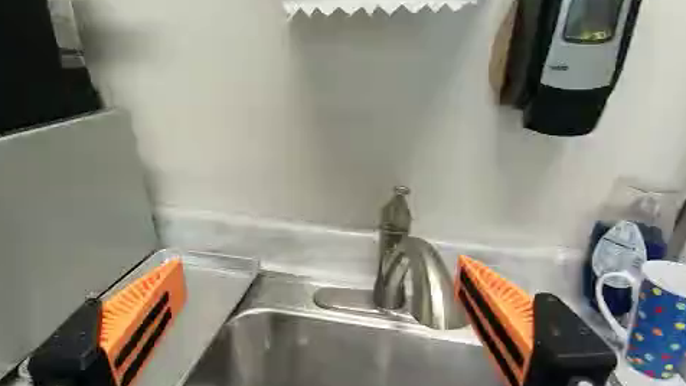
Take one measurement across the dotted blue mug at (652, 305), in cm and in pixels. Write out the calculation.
Actual span ~ 13.3 cm
Edges: (624, 343), (684, 264)
Span in the image = sqrt((684 - 624)**2 + (343 - 264)**2) = 99 px
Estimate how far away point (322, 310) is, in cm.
59.2
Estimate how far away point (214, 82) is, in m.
0.63
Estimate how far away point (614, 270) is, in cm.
50.4
